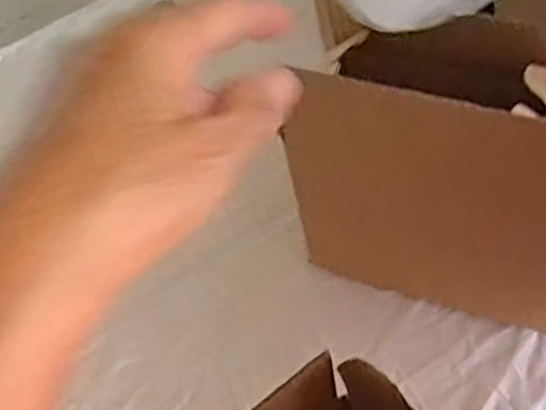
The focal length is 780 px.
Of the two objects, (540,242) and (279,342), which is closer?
(540,242)

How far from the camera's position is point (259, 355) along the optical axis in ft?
1.687

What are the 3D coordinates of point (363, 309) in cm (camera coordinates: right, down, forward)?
(6.0, 6.9, 51.5)

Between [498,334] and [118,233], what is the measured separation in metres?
0.343

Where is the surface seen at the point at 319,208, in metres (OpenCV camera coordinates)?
(0.030, 0.002, 0.493)

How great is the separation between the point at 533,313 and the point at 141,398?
0.821 ft

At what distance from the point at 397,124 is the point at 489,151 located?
0.052 meters

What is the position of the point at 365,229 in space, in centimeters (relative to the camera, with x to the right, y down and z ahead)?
(5.8, 1.5, 48.9)

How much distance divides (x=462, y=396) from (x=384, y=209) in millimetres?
122

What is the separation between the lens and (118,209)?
195 millimetres

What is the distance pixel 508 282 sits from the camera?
0.450 metres

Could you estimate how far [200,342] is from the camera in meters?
0.530

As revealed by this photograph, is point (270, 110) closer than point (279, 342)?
Yes

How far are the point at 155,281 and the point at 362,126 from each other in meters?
0.212

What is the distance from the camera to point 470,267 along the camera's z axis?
1.513 feet

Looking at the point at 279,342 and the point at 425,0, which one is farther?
the point at 279,342

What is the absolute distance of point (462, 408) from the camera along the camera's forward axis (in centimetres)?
44.7

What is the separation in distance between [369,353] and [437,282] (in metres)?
0.063

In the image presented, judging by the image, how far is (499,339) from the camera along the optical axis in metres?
0.475

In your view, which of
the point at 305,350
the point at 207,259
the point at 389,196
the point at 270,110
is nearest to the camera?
the point at 270,110

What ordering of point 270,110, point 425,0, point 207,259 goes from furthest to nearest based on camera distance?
point 207,259, point 425,0, point 270,110

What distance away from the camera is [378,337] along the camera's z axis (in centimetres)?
49.8

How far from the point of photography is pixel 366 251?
0.504m
